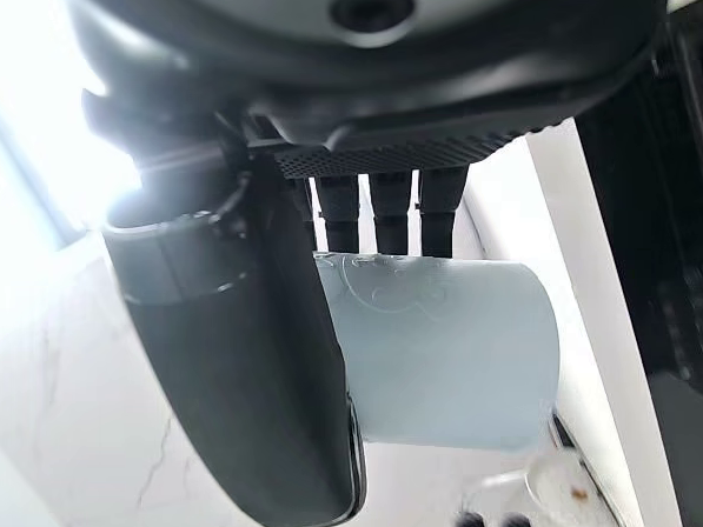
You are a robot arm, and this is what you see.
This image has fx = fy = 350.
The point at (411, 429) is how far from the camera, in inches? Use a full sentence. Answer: The z-distance from the camera to the point at (411, 429) is 4 inches.
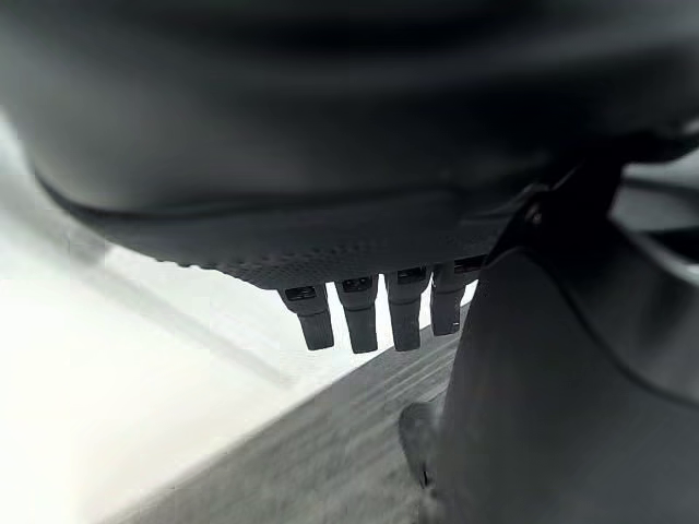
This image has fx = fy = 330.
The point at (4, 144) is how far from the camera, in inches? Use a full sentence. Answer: The z-distance from the camera to the point at (4, 144) is 6 inches.
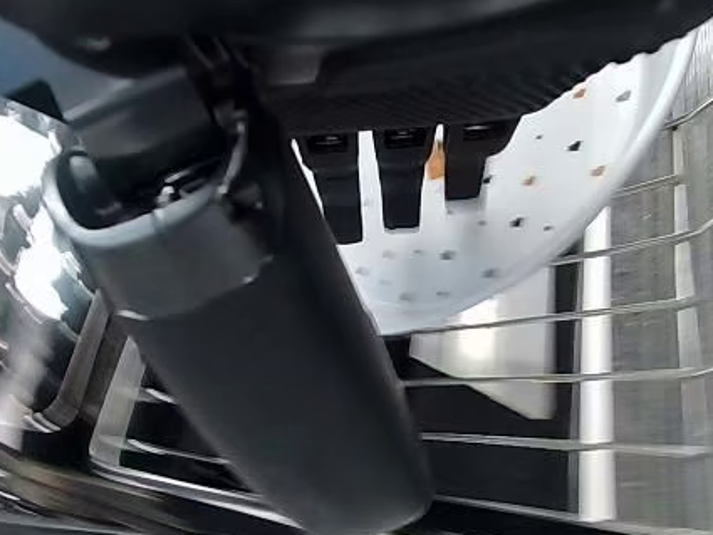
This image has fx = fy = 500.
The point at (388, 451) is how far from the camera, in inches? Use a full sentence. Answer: The z-distance from the camera to the point at (388, 451) is 3 inches.
